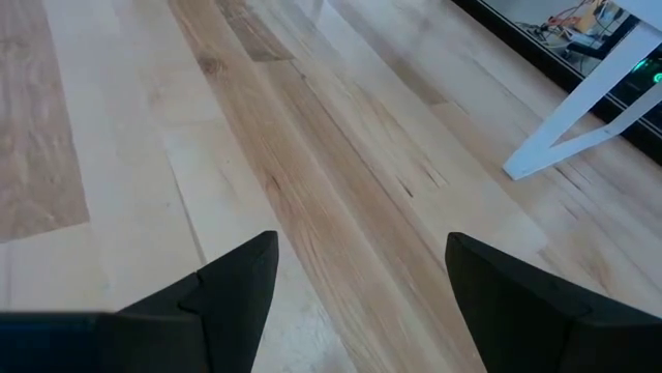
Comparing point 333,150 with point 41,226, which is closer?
point 41,226

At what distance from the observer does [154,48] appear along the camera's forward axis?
25.5 centimetres

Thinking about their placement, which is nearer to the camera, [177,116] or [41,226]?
[41,226]

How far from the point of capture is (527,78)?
402mm

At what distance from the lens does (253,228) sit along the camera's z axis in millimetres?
182

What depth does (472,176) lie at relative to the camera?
258 mm

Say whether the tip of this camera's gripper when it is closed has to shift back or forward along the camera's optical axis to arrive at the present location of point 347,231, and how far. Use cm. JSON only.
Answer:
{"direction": "forward", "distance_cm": 8.7}

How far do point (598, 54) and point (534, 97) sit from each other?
0.129 m

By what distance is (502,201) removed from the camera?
24.9 cm

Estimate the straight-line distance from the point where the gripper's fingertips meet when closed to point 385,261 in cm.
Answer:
8.7

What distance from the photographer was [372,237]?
199mm

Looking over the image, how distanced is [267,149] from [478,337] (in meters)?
0.169

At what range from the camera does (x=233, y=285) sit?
0.231 ft

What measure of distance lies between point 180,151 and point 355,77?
171 millimetres

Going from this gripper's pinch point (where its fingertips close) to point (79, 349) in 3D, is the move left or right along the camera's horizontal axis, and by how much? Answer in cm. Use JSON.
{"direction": "left", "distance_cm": 3.8}

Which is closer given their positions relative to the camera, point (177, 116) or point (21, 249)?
point (21, 249)

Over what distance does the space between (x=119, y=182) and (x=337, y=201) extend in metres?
0.122

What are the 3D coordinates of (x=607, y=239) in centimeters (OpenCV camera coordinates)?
(21.0, 3.8, 25.4)

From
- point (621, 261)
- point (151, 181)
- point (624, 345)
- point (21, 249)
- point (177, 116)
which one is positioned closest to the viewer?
point (624, 345)

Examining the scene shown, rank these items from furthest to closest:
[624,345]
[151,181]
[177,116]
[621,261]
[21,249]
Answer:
[621,261]
[177,116]
[151,181]
[21,249]
[624,345]

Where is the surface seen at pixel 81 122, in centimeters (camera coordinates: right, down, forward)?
(-14.8, -3.9, 19.5)

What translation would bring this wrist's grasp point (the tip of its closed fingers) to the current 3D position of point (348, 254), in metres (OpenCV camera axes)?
(-0.002, 0.018, 0.078)

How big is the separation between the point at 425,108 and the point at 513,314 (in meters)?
0.254

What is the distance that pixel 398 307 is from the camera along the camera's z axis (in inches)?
6.92

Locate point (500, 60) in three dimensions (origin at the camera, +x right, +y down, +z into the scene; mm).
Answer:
(208, -160, 413)

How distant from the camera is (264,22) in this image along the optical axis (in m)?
0.321

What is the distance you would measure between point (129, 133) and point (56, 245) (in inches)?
3.03
